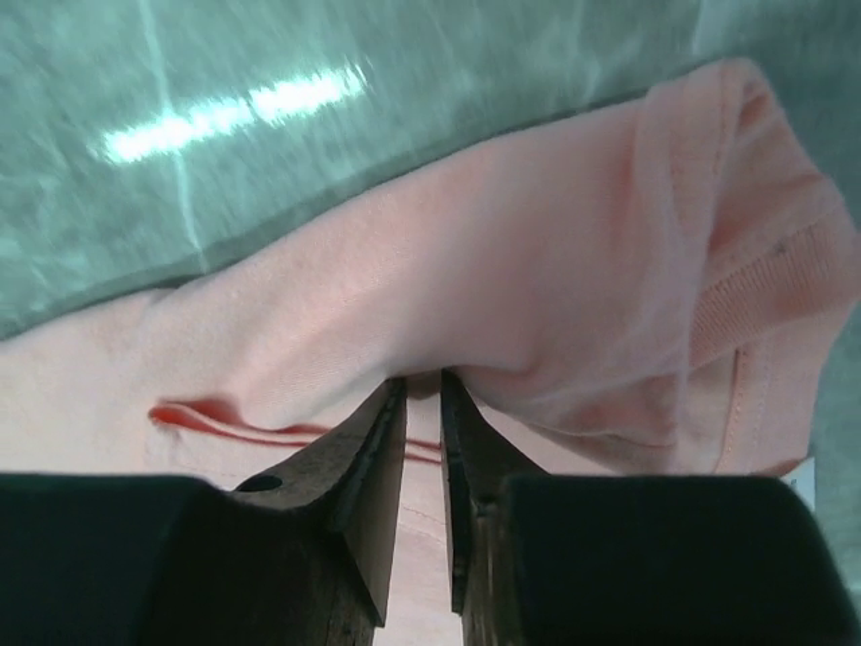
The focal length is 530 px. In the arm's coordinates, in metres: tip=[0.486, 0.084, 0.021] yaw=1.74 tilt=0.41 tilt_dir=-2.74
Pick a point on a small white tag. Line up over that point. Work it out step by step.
Small white tag: at (805, 474)
Where the gripper would land: (422, 385)
Offset right in the picture ~ 0.113 m
Offset up in the picture ~ -0.026 m
Picture right, in the arm's axes = (cos(yaw), sin(yaw)) = (cos(1.74), sin(1.74)) = (-0.168, 0.986)
Picture up, in the arm's axes = (-sin(yaw), cos(yaw)) = (-0.986, -0.168)
Move = offset right * picture right + offset up * picture up = 0.113 * (-0.168, 0.986) + (-0.026) * (-0.986, -0.168) = (0.007, 0.116) m
New position = tip + move = (0.486, 0.084) + (0.007, 0.116) = (0.493, 0.200) m
Length of the move = sqrt(0.007**2 + 0.116**2) = 0.116 m
Already lined up (within 0.02 m)? 0.116 >= 0.02, so no
